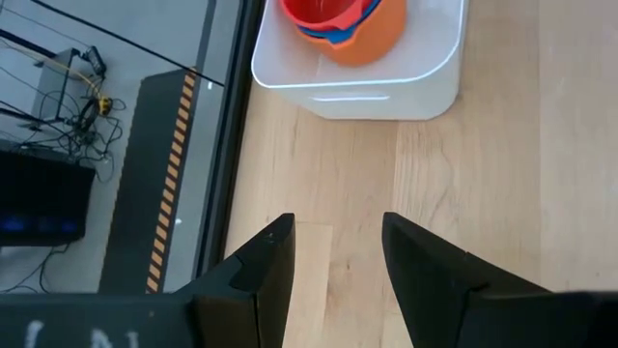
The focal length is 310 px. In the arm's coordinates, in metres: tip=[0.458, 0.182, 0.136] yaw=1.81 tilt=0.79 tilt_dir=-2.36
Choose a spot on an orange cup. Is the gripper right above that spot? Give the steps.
Orange cup: pixel (379, 32)
Where the gripper would land: (414, 254)
Offset right in the picture ~ 0.001 m
Offset up in the picture ~ 0.152 m
Picture right, in the arm's axes = (cos(yaw), sin(yaw)) = (cos(1.81), sin(1.81)) = (-0.237, 0.972)
Picture up, in the arm's axes = (-sin(yaw), cos(yaw)) = (-0.972, -0.237)
Move = offset right * picture right + offset up * picture up = 0.001 * (-0.237, 0.972) + 0.152 * (-0.972, -0.237) = (-0.148, -0.035) m
Goal = tip + move = (0.458, 0.182) + (-0.148, -0.035) = (0.310, 0.147) m
Distance to move = sqrt((-0.148)**2 + (-0.035)**2) = 0.152 m
Lined up (within 0.02 m)? 0.152 >= 0.02, so no
